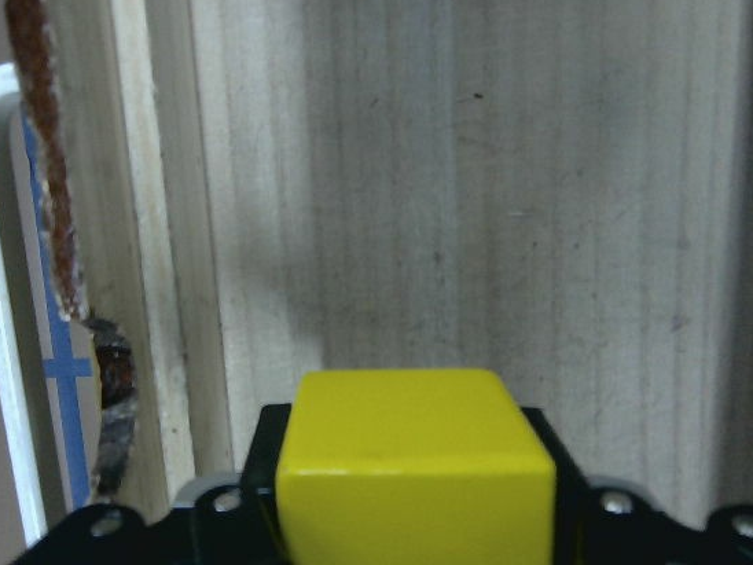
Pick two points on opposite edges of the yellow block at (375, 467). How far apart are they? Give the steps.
True size ≈ 5.1 cm
Edge pixels: (278, 467), (554, 467)
Size in the image = 554 - 278 = 276 px
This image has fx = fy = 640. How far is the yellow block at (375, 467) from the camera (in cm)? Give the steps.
Depth = focal length × true size / size in the image = 640 × 5.1 / 276 = 11.8 cm
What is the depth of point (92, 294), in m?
0.138
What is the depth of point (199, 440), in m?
0.181
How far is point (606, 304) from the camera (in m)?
0.198
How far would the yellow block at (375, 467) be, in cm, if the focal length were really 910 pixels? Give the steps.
Depth = focal length × true size / size in the image = 910 × 5.1 / 276 = 16.8 cm
